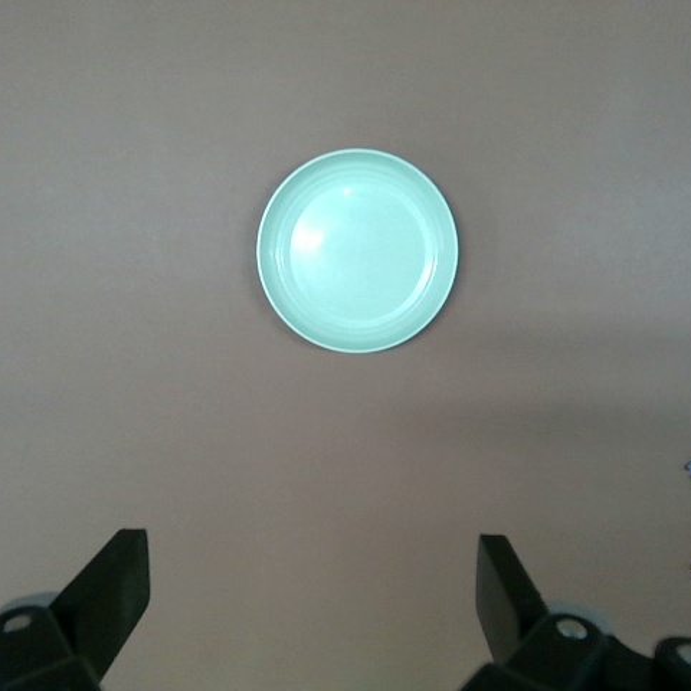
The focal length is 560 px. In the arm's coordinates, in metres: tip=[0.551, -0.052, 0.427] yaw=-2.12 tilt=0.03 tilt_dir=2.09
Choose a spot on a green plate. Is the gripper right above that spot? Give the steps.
Green plate: pixel (357, 251)
Spot straight below the gripper: (345, 363)
Offset right in the picture ≈ 0.015 m
Offset up in the picture ≈ 0.117 m
Picture right, in the arm's axes = (cos(yaw), sin(yaw)) = (cos(-2.12), sin(-2.12)) = (-0.522, -0.853)
Picture up, in the arm's axes = (-sin(yaw), cos(yaw)) = (0.853, -0.522)
Move = offset right × picture right + offset up × picture up = 0.015 × (-0.522, -0.853) + 0.117 × (0.853, -0.522) = (0.092, -0.074) m
Goal = tip + move = (0.551, -0.052) + (0.092, -0.074) = (0.643, -0.126) m
Length of the move = √(0.092² + (-0.074)²) = 0.118 m
Lined up (within 0.02 m)? 0.118 ≥ 0.02, so no
